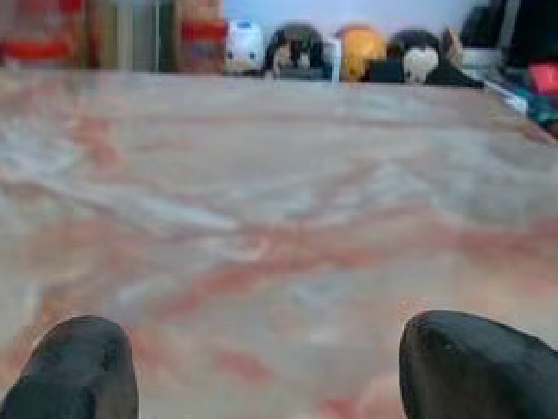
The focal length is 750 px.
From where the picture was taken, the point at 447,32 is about 131.7 centimeters away.
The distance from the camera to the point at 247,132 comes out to 57.6 centimeters.
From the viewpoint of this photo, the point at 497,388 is 7.6 centimeters away.
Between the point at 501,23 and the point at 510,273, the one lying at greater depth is the point at 501,23.
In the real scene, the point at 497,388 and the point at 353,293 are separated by 27.6 centimeters, point to point.
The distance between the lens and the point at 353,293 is 35.1 centimeters.
